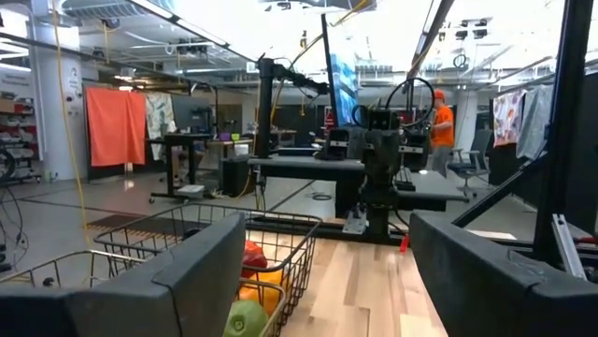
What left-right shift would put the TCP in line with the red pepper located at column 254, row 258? Left by 3.3 in
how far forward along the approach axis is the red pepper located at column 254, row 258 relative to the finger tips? 11.5 in
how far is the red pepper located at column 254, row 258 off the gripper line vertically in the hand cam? Down by 9.0 in
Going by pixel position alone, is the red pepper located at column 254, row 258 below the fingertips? Yes
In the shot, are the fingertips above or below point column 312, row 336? Above
